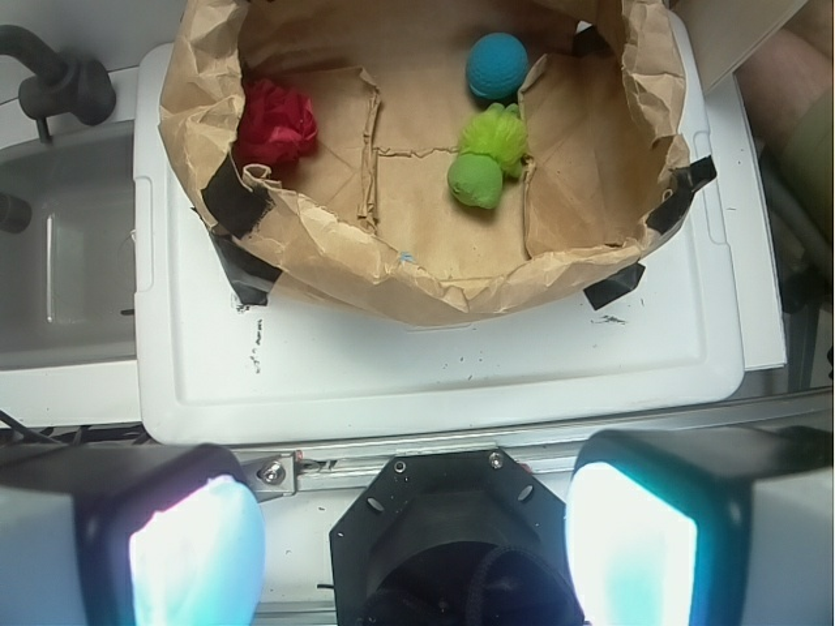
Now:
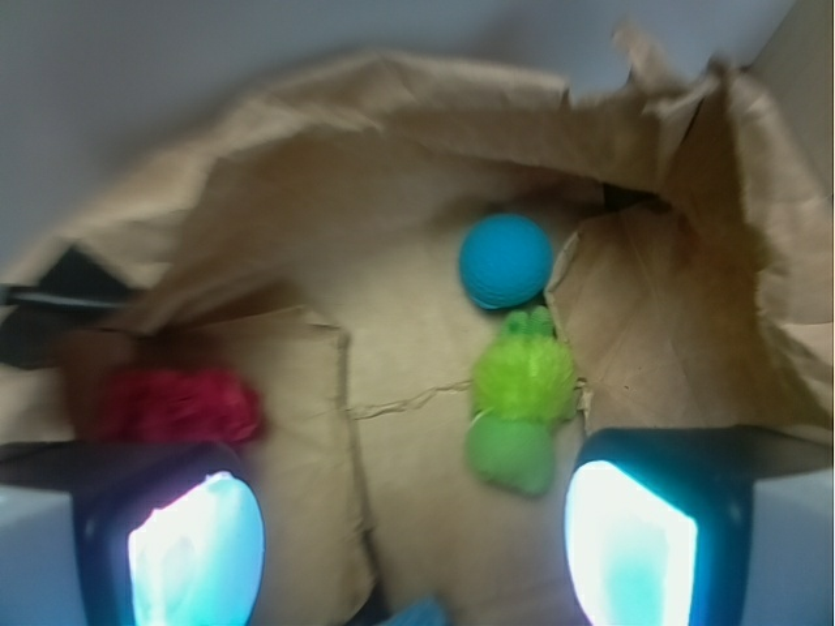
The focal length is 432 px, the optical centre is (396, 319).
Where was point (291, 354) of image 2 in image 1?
[343, 105]
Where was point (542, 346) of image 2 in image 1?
[508, 117]
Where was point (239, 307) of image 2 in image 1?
[313, 68]
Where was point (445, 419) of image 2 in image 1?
[437, 167]
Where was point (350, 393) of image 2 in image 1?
[377, 139]
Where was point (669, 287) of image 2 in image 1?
[600, 111]
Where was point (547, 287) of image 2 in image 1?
[520, 88]
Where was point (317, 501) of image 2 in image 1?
[344, 199]
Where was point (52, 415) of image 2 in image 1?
[237, 38]
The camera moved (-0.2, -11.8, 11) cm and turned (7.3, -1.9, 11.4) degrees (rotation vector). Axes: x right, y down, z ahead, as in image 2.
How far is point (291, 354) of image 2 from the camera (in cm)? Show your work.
In image 1: (343, 105)
Lens distortion: small
Corrected for the turn = (343, 105) rotated by (-7.3, 1.9, -11.4) degrees = (326, 183)
Disparity in y = 183 - 354 = -171 px
Pixels from centre = 183 - 319 = -136 px
Depth = (focal length * move down - pixels from centre * move ahead) / disparity = (432 * (-11.8) - (-136) * 11) / (-171) = (-5097.6 - (-1496)) / (-171) = -3601.6 / (-171) = 21.1 cm
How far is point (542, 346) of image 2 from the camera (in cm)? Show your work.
In image 1: (508, 117)
Lens distortion: small
Corrected for the turn = (508, 117) rotated by (-7.3, 1.9, -11.4) degrees = (482, 161)
Disparity in y = 161 - 346 = -185 px
Pixels from centre = 161 - 319 = -158 px
Depth = (focal length * move down - pixels from centre * move ahead) / disparity = (432 * (-11.8) - (-158) * 11) / (-185) = (-5097.6 - (-1738)) / (-185) = -3359.6 / (-185) = 18.2 cm
